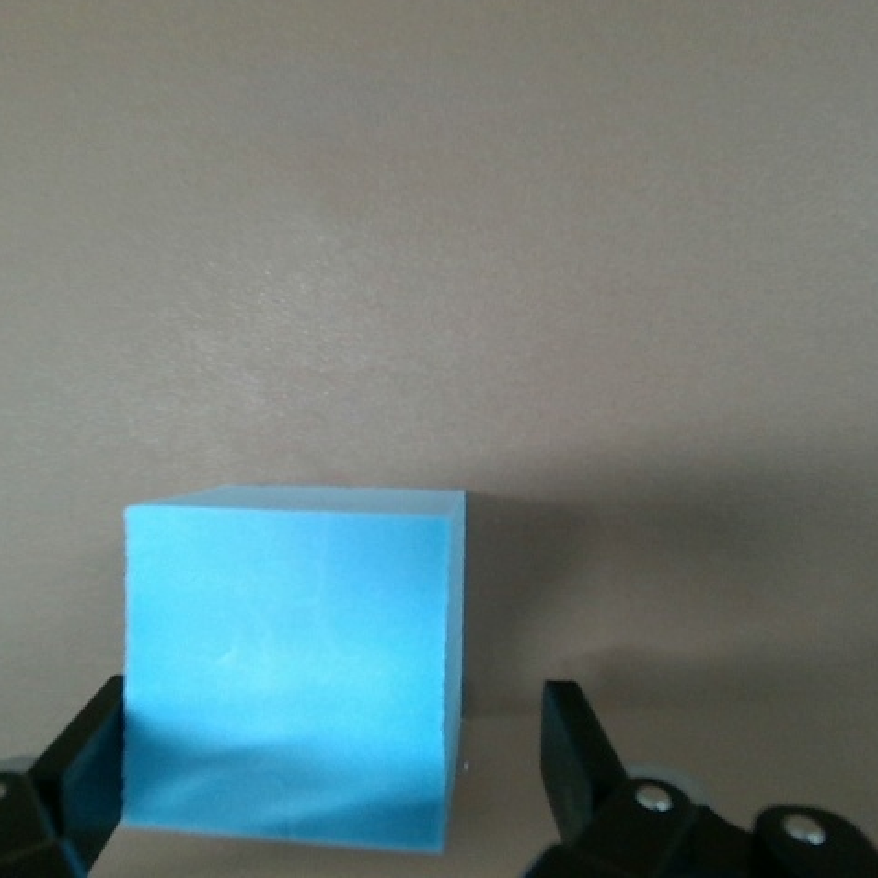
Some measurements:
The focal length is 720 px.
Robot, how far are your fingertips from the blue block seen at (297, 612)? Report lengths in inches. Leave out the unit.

1.8

